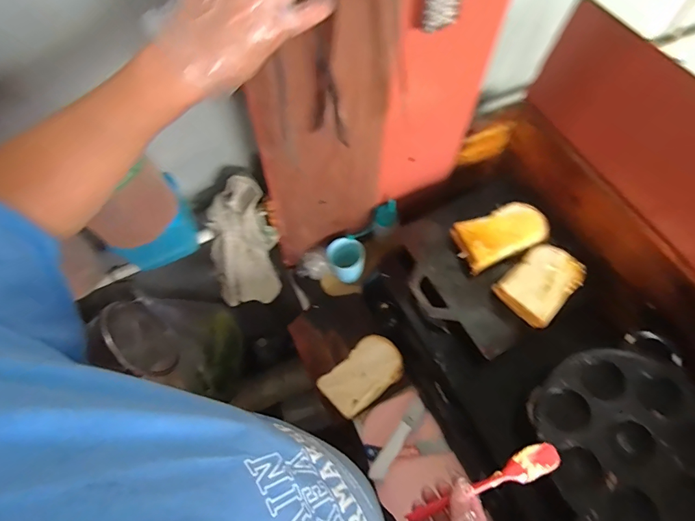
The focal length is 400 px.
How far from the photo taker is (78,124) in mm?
357

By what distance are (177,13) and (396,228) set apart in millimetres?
585

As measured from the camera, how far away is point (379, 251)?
866 millimetres

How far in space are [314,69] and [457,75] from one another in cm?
26.9

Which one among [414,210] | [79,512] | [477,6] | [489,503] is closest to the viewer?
[79,512]

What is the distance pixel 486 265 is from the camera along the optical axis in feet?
2.454

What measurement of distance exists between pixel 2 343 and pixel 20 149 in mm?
193

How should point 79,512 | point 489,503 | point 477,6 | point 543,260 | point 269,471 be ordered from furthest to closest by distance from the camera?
point 543,260
point 489,503
point 477,6
point 269,471
point 79,512

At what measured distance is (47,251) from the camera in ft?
1.117

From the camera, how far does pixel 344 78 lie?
1.835 feet

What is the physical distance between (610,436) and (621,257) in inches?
12.34

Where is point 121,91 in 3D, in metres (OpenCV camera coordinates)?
(-0.195, -0.146, 0.347)

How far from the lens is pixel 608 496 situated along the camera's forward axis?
0.582 metres

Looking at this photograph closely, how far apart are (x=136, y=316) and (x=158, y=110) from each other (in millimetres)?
698

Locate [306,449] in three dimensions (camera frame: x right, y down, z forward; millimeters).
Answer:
(-39, 183, 391)

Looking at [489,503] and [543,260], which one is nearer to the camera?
[489,503]

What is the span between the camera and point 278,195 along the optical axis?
0.734 m

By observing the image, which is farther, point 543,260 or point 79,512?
point 543,260

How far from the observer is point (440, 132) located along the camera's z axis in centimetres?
75.4

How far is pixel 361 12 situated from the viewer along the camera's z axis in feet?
1.594

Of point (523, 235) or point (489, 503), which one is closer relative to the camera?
point (489, 503)

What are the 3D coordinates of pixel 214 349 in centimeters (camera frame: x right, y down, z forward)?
(-36.1, 23.9, 109.0)

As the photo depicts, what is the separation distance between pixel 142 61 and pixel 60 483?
30.6cm
